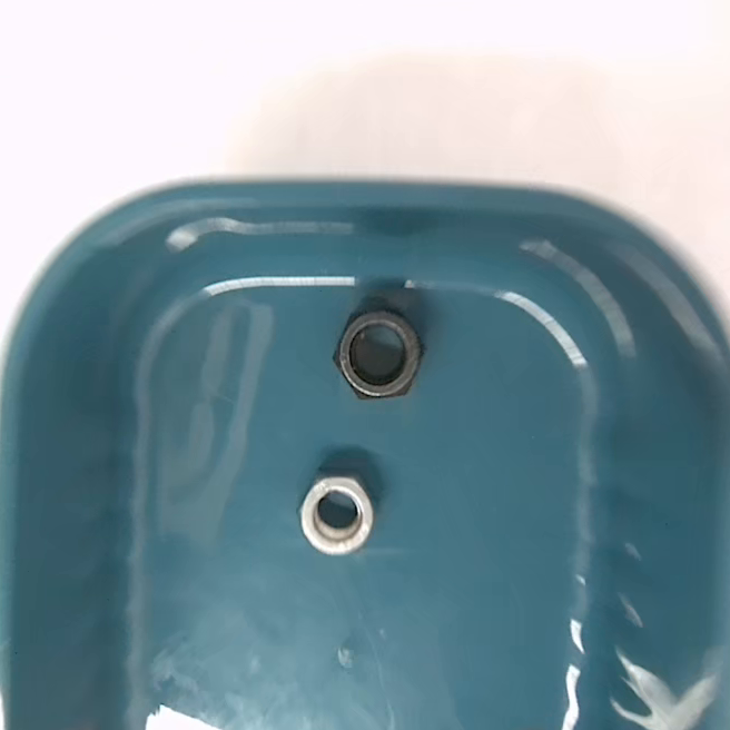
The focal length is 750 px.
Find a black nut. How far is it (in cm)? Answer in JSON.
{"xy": [380, 344], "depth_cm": 21.5}
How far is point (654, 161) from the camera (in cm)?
21.6
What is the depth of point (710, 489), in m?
0.164
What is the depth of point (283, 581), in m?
0.228
